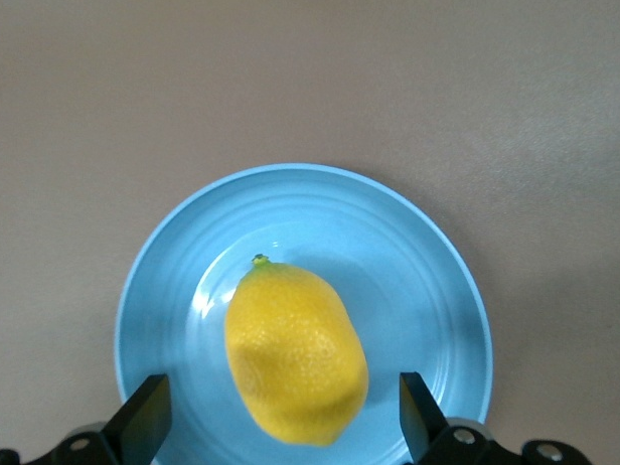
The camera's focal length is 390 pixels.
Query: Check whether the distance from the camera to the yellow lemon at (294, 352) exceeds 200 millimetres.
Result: No
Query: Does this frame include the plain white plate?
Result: No
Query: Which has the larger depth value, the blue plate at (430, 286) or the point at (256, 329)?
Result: The blue plate at (430, 286)
